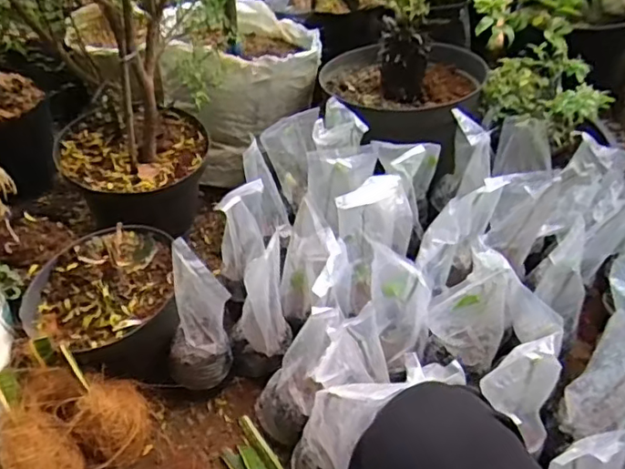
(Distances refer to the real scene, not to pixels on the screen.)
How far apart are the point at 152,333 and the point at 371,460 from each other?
50.6 centimetres

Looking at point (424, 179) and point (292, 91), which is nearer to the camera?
point (424, 179)

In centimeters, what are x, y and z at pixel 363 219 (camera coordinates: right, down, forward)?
(7.4, -2.2, 83.7)

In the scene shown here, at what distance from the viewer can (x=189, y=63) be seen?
3.360 ft

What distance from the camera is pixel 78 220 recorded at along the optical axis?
1.195 metres

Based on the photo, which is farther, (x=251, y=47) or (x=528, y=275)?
(x=251, y=47)

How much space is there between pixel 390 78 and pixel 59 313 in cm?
76.6

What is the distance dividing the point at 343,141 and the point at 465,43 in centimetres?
59.2

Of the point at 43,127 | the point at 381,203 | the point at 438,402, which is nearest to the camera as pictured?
the point at 438,402

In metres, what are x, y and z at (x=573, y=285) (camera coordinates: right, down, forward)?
(0.368, 0.072, 0.807)

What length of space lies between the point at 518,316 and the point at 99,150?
31.44 inches

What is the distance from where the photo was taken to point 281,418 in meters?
0.769

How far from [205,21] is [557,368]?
0.838 meters

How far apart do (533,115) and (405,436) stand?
864mm

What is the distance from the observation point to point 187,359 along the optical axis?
81.5 centimetres

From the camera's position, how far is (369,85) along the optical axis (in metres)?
1.268

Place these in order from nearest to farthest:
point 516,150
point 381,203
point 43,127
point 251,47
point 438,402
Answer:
point 438,402 → point 381,203 → point 516,150 → point 43,127 → point 251,47

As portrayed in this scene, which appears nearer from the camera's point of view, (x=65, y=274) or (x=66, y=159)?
(x=65, y=274)

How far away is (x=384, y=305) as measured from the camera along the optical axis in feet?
2.656

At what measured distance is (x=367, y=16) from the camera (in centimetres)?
153.5

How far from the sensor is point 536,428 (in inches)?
27.58

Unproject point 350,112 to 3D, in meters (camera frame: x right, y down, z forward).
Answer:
(0.069, -0.221, 1.049)

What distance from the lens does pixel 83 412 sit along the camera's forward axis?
2.377ft
